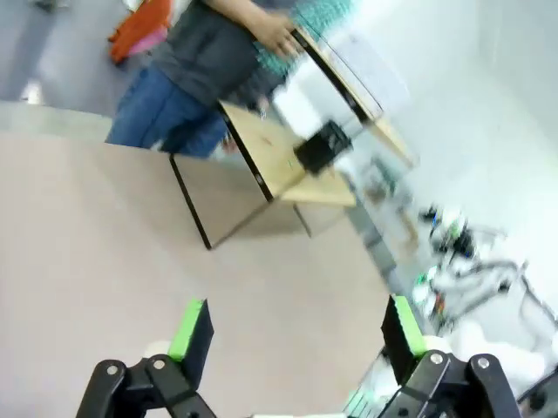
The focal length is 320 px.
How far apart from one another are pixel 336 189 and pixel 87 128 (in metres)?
1.631

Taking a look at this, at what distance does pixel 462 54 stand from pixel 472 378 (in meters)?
3.962

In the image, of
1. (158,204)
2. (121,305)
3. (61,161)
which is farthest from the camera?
(158,204)

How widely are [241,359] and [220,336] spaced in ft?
0.166

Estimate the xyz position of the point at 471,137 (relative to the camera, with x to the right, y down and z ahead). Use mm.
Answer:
(2333, -933, 3285)

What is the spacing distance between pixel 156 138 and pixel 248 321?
614 millimetres

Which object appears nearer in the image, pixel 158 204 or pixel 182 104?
pixel 158 204

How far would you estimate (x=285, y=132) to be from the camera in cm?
68.5

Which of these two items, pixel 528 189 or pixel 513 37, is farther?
pixel 528 189

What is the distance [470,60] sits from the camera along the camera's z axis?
10.310ft

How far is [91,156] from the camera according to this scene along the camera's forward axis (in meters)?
0.440

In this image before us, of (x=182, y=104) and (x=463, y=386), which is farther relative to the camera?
(x=182, y=104)

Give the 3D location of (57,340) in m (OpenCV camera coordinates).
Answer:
(-0.240, 0.136, 0.262)

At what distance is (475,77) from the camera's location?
3126 mm

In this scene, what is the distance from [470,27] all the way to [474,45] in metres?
0.469

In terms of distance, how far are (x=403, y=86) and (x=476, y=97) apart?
147.17 inches

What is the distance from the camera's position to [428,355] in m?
0.087

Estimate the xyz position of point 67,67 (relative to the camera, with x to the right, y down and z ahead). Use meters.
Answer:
(-1.490, -1.030, 1.701)

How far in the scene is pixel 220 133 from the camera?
898 millimetres

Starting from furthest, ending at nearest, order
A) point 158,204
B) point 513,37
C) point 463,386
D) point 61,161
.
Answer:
point 513,37
point 158,204
point 61,161
point 463,386

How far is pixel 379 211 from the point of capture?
2.194 meters

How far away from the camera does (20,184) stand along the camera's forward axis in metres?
0.316

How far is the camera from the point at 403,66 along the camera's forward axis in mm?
2894
